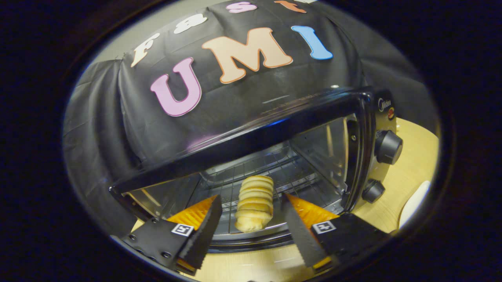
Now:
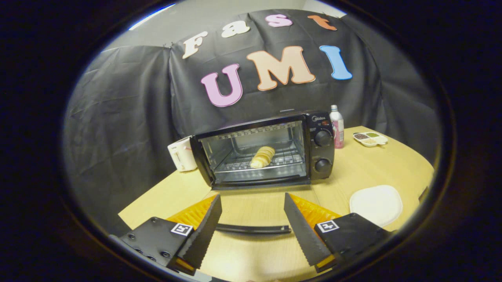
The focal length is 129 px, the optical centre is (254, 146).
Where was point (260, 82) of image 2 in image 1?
[222, 74]
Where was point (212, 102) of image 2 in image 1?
[167, 112]
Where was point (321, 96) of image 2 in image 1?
[304, 80]
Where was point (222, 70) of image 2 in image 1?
[174, 69]
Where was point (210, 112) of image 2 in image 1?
[167, 126]
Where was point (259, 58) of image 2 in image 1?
[218, 44]
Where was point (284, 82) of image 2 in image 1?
[255, 68]
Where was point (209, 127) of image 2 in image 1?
[170, 145]
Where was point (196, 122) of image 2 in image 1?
[155, 141]
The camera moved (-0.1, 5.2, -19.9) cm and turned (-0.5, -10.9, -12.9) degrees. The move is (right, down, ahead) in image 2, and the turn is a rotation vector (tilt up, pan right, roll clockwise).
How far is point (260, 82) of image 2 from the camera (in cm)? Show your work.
In image 1: (222, 74)
Lens distortion: too large to triangulate
Estimated depth: about 67.7 cm
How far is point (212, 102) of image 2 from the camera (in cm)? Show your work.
In image 1: (167, 112)
Lens distortion: too large to triangulate
Estimated depth: about 78.9 cm
